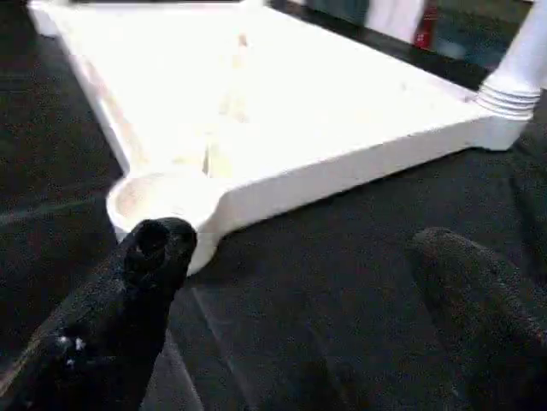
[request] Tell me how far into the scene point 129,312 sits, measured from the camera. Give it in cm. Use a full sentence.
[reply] In camera coordinates, point 129,312 has a depth of 6.5 cm.
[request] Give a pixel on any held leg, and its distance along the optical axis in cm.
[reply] I can't find the held leg in this picture.
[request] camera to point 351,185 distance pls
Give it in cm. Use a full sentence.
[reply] Along the camera's viewing axis, point 351,185 is 26.3 cm out.
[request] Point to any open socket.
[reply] 162,194
